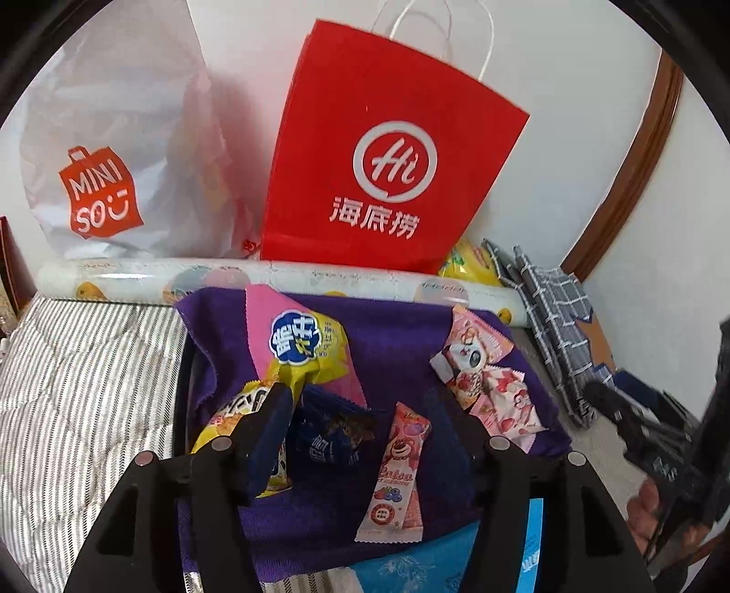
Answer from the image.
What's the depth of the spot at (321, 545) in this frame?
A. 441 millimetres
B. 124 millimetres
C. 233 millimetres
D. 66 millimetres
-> B. 124 millimetres
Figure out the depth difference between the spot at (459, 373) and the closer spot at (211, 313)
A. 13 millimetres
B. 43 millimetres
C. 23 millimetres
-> B. 43 millimetres
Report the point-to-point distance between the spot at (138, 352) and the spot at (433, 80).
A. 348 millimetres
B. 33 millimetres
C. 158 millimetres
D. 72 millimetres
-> A. 348 millimetres
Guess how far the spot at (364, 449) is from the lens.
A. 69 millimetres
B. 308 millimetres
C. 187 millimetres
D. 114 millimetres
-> C. 187 millimetres
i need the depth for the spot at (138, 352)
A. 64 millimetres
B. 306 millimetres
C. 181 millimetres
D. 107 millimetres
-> C. 181 millimetres
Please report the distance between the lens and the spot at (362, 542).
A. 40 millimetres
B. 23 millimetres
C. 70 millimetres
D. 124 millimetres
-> D. 124 millimetres
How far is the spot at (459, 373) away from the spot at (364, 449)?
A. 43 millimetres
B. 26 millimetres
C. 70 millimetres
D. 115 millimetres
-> D. 115 millimetres
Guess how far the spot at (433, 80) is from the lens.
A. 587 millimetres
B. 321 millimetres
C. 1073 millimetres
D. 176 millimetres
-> D. 176 millimetres
